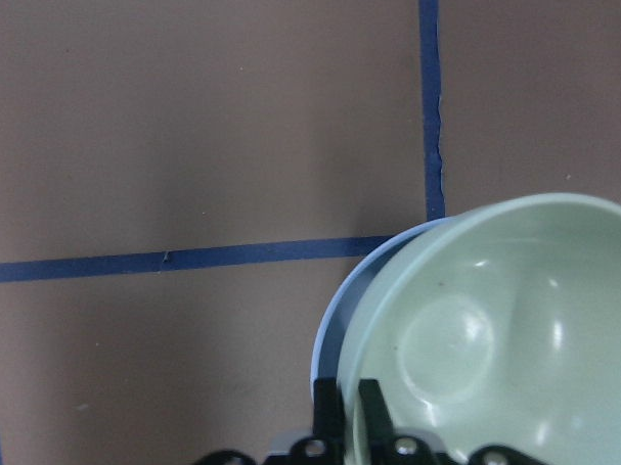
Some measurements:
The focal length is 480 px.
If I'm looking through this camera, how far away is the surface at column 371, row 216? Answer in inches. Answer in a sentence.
It's roughly 9.8 inches from the lens.
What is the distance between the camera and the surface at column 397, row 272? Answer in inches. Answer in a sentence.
It's 7.3 inches away.
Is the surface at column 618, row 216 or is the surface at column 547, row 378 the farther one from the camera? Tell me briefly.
the surface at column 547, row 378
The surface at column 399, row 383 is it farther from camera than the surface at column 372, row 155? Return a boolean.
False
